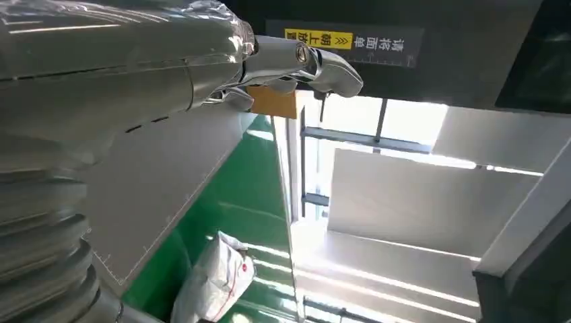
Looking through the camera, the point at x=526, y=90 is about 0.35 m away.
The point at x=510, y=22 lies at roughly 0.32 m from the camera.
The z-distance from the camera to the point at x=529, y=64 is 0.34 m.
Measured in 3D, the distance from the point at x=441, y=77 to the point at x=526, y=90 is 0.10 m.
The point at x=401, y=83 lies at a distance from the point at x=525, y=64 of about 0.14 m.
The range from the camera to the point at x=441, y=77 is 0.37 m.
